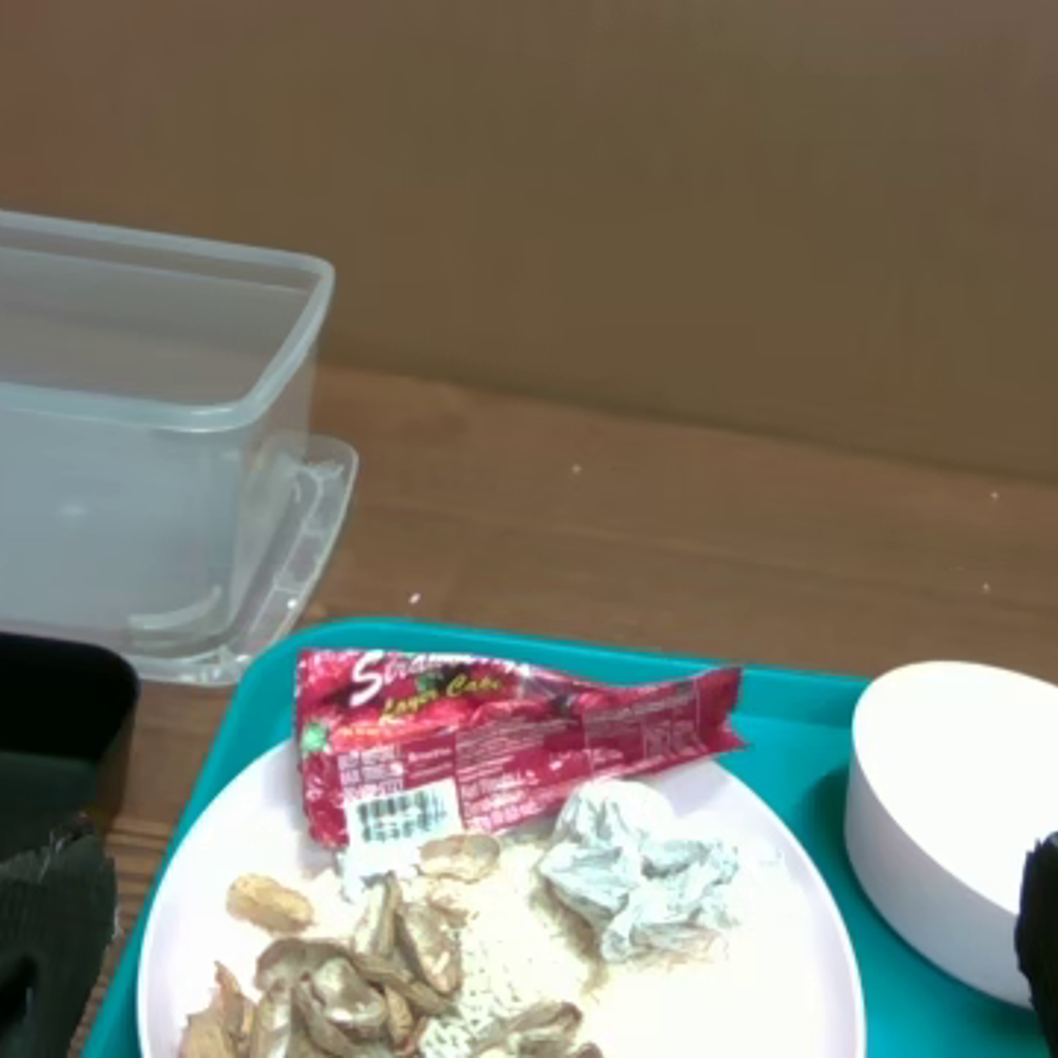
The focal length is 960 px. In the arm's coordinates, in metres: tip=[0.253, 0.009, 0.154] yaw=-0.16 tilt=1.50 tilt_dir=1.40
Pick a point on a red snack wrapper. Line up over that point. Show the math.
Red snack wrapper: pixel (454, 739)
Where the gripper would land: below the image
Gap right in the image ≈ -0.012 m
Gap up in the image ≈ 0.149 m
Image right, in the arm's axes = (cos(yaw), sin(yaw)) = (cos(-0.16), sin(-0.16)) = (0.987, -0.159)
Image up, in the arm's axes = (-sin(yaw), cos(yaw)) = (0.159, 0.987)
Move = gap right · image right + gap up · image up = -0.012 · (0.987, -0.159) + 0.149 · (0.159, 0.987) = (0.012, 0.149) m
New position = tip + move = (0.253, 0.009) + (0.012, 0.149) = (0.265, 0.158) m
Length of the move = √(0.012² + 0.149²) = 0.149 m
Already lined up (within 0.02 m)? 0.149 ≥ 0.02, so no
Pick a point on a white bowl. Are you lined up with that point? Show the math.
White bowl: pixel (1000, 762)
Where the gripper would land: below the image
Gap right in the image ≈ 0.186 m
Gap up in the image ≈ 0.194 m
Image right, in the arm's axes = (cos(yaw), sin(yaw)) = (cos(-0.16), sin(-0.16)) = (0.987, -0.159)
Image up, in the arm's axes = (-sin(yaw), cos(yaw)) = (0.159, 0.987)
Move = gap right · image right + gap up · image up = 0.186 · (0.987, -0.159) + 0.194 · (0.159, 0.987) = (0.214, 0.162) m
New position = tip + move = (0.253, 0.009) + (0.214, 0.162) = (0.467, 0.171) m
Length of the move = √(0.214² + 0.162²) = 0.268 m
Lined up (within 0.02 m)? 0.268 ≥ 0.02, so no
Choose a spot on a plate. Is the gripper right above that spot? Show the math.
Plate: pixel (245, 839)
Where the gripper would land: below the image
Gap right in the image ≈ -0.067 m
Gap up in the image ≈ 0.126 m
Image right, in the arm's axes = (cos(yaw), sin(yaw)) = (cos(-0.16), sin(-0.16)) = (0.987, -0.159)
Image up, in the arm's axes = (-sin(yaw), cos(yaw)) = (0.159, 0.987)
Move = gap right · image right + gap up · image up = -0.067 · (0.987, -0.159) + 0.126 · (0.159, 0.987) = (-0.046, 0.135) m
New position = tip + move = (0.253, 0.009) + (-0.046, 0.135) = (0.207, 0.144) m
Length of the move = √((-0.046)² + 0.135²) = 0.143 m
Lined up (within 0.02 m)? 0.143 ≥ 0.02, so no
